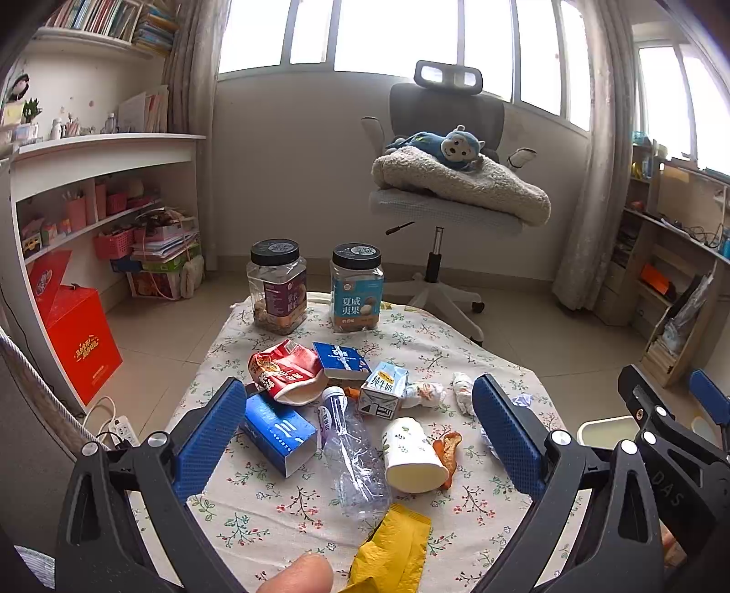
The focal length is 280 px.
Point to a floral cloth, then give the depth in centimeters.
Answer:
(283, 507), 24.4 centimeters

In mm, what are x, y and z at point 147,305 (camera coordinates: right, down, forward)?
(-1007, 18, 1058)

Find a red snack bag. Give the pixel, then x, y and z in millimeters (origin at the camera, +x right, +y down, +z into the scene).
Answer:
(285, 370), at (-108, 99, 393)

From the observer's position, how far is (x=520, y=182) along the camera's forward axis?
0.70 meters

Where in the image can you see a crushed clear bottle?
(351, 461)

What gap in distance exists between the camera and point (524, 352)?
0.98 meters

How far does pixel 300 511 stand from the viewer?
0.794 ft

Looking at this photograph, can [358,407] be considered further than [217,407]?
Yes

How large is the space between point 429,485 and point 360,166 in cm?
129.4

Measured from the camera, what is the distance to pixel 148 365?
74.0 cm

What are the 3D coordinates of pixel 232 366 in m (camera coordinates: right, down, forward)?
(-0.220, 0.111, 0.443)

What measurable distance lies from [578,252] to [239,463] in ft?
5.43

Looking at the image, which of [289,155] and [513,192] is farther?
[289,155]

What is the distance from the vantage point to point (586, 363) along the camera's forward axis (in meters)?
0.90

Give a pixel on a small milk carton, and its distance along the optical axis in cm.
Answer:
[382, 396], 33.3 cm

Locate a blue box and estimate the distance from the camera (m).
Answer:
[278, 429], 0.300 m

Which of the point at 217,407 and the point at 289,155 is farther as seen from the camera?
the point at 289,155

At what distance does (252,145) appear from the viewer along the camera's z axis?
1.15 meters

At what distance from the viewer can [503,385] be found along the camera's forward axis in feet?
1.46

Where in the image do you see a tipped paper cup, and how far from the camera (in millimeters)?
(411, 452), 264 millimeters

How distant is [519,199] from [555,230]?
1.00 meters

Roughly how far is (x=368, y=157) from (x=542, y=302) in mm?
1247

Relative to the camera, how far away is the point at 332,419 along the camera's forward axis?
1.047ft
